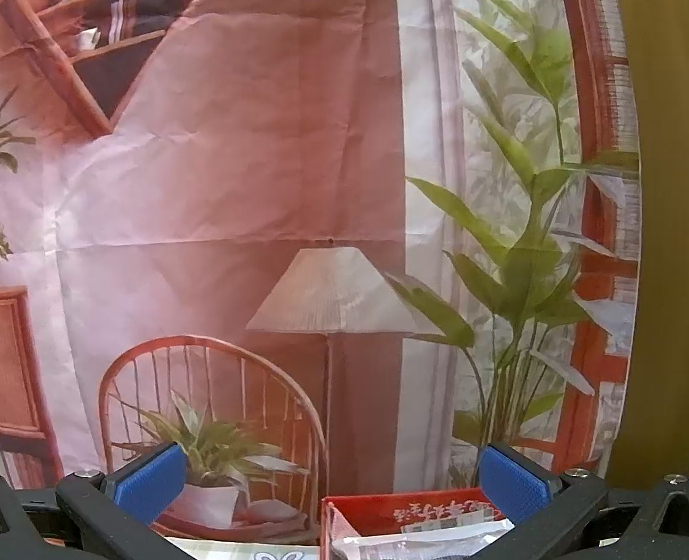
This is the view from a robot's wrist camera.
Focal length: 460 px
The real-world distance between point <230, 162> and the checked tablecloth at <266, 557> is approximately five hundred eighty millimetres.
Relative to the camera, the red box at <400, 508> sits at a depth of five hundred thirty-five millimetres.
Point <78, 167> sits six hundred forty-eight millimetres from the camera.
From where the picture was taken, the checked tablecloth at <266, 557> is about five hundred seventy-five millimetres away.
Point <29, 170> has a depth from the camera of six hundred fifty-two millimetres.
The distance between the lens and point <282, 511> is six hundred eighty-six millimetres.
